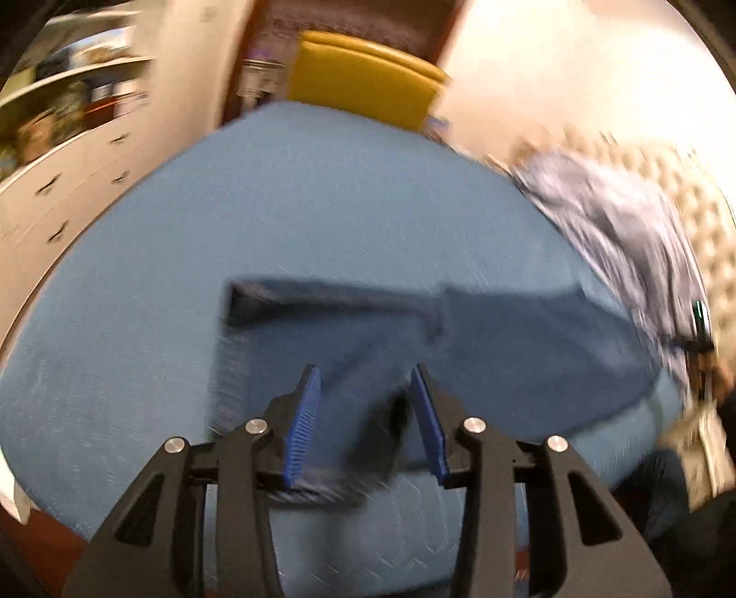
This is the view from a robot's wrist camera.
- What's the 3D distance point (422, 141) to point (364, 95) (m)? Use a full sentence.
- Measured in 3D, the distance from point (422, 141) to point (364, 95) is 0.42 meters.
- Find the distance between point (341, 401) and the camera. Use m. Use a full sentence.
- From where the picture was taken, point (341, 401) is about 0.19 meters away.
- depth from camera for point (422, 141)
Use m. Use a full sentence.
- The z-distance from the camera to point (422, 141) is 1.32 meters.
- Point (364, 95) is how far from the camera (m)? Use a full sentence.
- Point (364, 95) lies at roughly 1.26 meters from the camera.
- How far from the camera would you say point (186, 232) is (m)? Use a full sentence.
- The camera is separated from point (186, 232) by 0.26 meters.
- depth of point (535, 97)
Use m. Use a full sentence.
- The distance from the camera to point (535, 97) is 1.67 meters.
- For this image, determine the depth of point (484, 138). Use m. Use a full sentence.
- The range from the camera to point (484, 138) is 2.03 meters.
